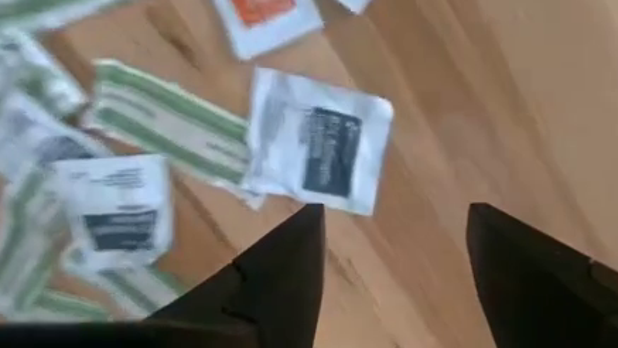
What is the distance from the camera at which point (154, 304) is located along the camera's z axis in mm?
237

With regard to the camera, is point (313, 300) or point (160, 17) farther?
point (160, 17)

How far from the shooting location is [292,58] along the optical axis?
0.573ft

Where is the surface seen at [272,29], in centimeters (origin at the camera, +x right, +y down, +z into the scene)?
(-1.4, -5.5, 17.2)

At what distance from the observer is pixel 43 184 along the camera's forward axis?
225mm

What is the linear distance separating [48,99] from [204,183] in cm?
7.6

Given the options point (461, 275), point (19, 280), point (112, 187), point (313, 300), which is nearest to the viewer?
point (313, 300)

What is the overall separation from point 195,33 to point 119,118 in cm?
5.2

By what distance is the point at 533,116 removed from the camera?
0.16 m

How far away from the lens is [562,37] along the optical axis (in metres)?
0.15

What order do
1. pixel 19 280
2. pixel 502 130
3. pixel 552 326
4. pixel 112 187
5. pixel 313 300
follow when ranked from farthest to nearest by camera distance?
1. pixel 19 280
2. pixel 112 187
3. pixel 502 130
4. pixel 313 300
5. pixel 552 326

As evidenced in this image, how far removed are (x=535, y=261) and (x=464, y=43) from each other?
0.349 feet

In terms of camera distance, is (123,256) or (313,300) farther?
(123,256)

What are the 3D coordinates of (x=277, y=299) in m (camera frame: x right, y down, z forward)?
(-0.004, 0.018, 0.068)

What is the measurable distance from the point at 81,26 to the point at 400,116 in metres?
0.13

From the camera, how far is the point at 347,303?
0.21 m

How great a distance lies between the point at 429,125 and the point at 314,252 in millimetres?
99

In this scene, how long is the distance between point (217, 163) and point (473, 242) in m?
0.13

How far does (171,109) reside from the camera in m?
0.20

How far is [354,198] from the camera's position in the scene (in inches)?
7.50

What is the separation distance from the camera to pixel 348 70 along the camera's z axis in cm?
17.1

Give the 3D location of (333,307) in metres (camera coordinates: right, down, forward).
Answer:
(0.012, 0.061, 0.214)

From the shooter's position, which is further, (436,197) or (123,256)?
(123,256)
